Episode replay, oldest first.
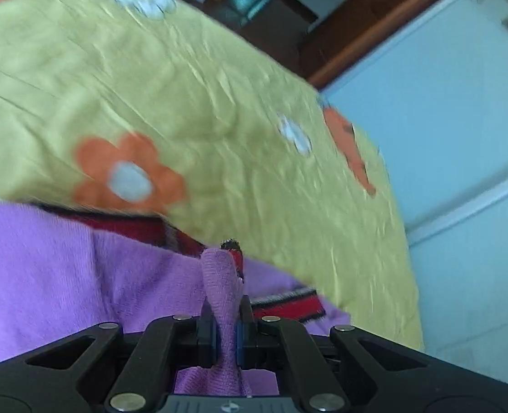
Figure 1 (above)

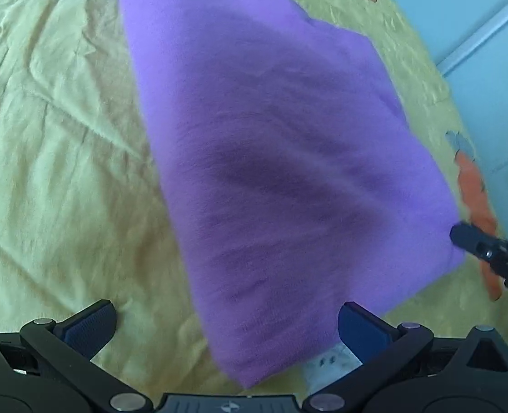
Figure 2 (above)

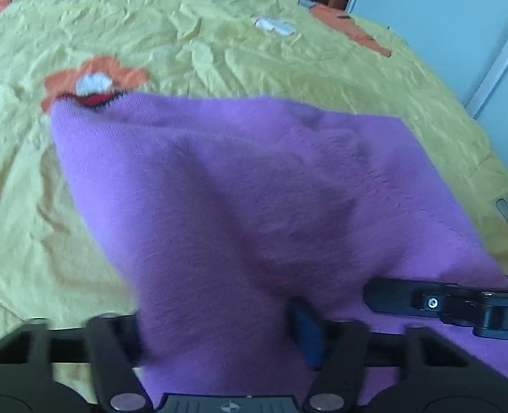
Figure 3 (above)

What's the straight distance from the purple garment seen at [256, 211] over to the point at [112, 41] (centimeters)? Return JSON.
{"result_cm": 28}
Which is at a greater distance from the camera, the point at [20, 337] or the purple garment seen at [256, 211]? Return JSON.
{"result": "purple garment seen at [256, 211]"}
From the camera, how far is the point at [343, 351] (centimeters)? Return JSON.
{"result_cm": 8}
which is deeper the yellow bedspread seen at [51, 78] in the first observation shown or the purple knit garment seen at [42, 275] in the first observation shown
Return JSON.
{"result": "yellow bedspread"}
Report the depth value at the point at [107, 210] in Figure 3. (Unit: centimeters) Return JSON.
{"result_cm": 14}
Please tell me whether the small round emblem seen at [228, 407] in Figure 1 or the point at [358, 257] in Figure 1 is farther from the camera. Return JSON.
{"result": "point at [358, 257] in Figure 1"}
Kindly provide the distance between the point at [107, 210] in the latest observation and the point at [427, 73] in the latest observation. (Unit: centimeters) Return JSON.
{"result_cm": 53}
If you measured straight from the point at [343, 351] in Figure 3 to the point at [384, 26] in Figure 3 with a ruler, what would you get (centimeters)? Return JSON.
{"result_cm": 67}
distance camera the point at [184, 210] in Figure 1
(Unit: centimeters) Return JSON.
{"result_cm": 29}
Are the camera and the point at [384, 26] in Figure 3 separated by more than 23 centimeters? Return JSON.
{"result": true}
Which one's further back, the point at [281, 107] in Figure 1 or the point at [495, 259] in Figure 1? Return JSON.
{"result": "point at [495, 259] in Figure 1"}
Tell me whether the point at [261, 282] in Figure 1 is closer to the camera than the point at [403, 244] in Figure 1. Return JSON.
{"result": true}
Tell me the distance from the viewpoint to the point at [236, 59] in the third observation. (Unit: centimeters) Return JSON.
{"result_cm": 32}
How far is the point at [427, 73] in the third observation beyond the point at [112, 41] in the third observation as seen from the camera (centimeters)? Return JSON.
{"result_cm": 16}
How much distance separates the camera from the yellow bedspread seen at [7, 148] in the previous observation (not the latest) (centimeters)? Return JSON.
{"result_cm": 14}
